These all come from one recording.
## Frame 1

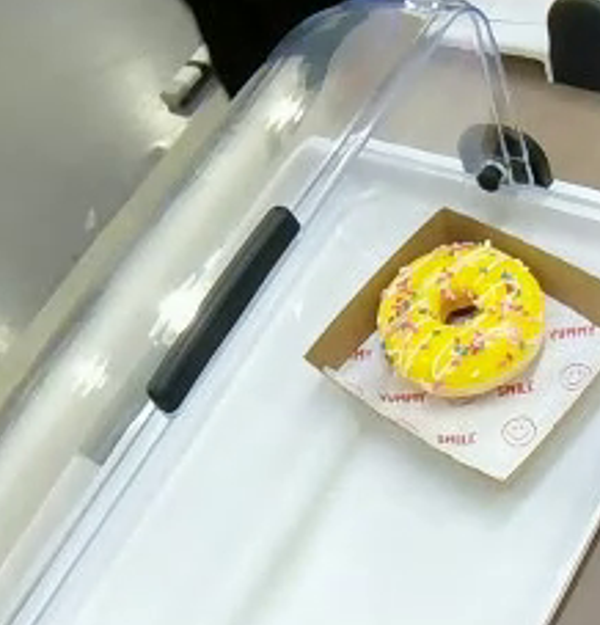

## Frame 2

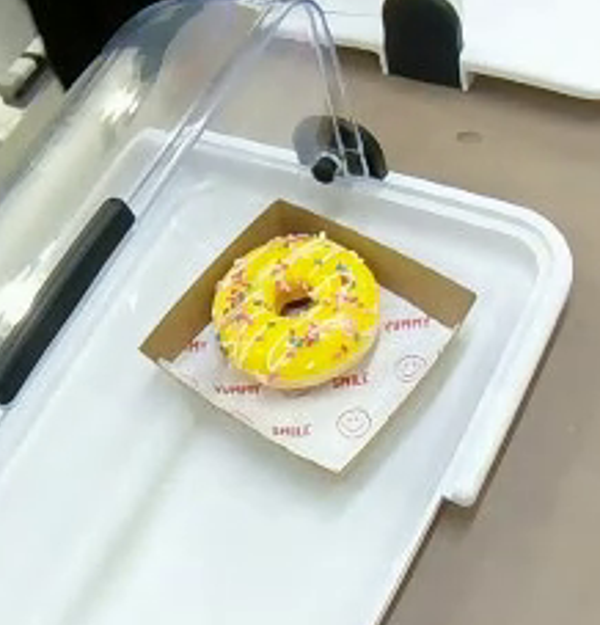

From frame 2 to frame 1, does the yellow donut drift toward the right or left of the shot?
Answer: right
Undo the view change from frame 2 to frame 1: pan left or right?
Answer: right
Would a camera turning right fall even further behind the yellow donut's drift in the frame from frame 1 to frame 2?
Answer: yes
